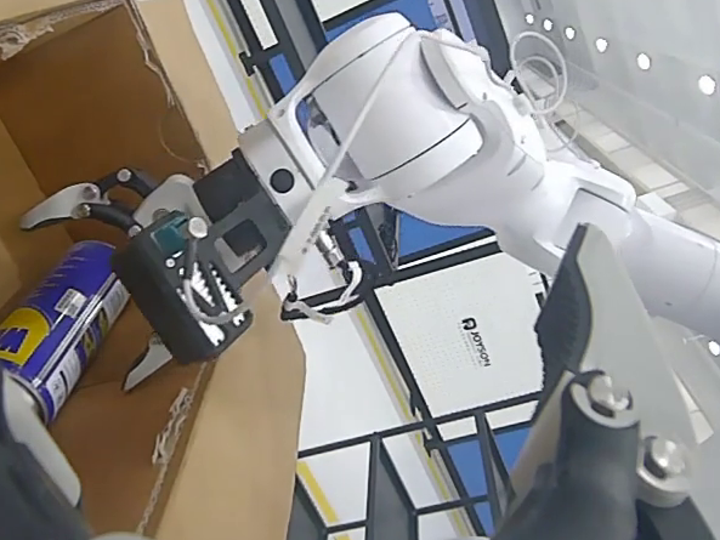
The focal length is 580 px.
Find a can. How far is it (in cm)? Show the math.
Pixel: (58, 328)
Edge pixels: (26, 300), (98, 347)
Apparent size = sqrt((98 - 26)^2 + (347 - 300)^2) = 86 px
Actual size ≈ 5.8 cm
Depth = focal length * actual size / apparent size = 580 * 5.8 / 86 = 39.1 cm
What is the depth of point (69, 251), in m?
0.459
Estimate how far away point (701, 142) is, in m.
5.372
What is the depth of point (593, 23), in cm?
598.6
